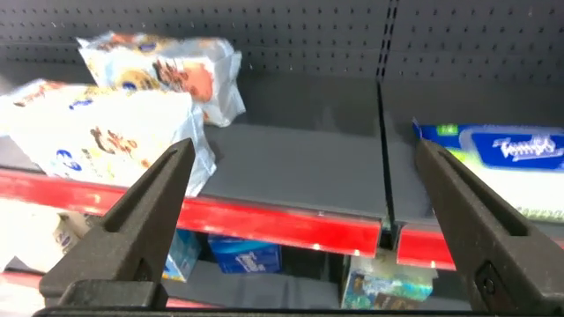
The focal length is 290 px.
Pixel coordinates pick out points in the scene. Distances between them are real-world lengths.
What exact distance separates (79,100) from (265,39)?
303 mm

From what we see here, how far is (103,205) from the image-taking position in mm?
364

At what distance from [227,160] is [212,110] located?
0.081 metres

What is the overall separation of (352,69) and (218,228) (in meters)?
0.348

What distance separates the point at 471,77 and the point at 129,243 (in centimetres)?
55.1

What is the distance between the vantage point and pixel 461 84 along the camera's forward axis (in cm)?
47.0

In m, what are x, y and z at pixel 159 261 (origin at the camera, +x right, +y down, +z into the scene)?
(-0.038, 0.033, 0.090)

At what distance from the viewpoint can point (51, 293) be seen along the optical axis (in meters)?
0.062

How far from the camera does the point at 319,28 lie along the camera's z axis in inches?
18.25

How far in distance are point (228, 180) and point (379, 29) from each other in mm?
328

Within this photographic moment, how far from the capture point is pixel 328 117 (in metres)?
0.431

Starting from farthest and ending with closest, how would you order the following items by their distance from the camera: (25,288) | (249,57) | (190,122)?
1. (25,288)
2. (249,57)
3. (190,122)

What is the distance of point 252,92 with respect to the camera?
49.2cm

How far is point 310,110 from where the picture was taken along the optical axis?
44.6 centimetres

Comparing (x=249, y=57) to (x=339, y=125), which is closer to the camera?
(x=339, y=125)

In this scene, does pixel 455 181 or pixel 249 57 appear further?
pixel 249 57

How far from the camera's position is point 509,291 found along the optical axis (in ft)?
0.225

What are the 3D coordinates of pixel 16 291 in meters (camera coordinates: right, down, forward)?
(-0.710, 0.356, 0.768)

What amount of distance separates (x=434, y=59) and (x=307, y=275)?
19.88 inches

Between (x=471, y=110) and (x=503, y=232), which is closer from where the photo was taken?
(x=503, y=232)

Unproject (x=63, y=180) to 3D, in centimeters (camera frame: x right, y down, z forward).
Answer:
(-27.5, 2.9, 36.1)

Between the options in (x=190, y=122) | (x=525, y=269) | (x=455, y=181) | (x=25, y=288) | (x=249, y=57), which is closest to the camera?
(x=525, y=269)

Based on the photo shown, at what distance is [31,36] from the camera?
0.598m
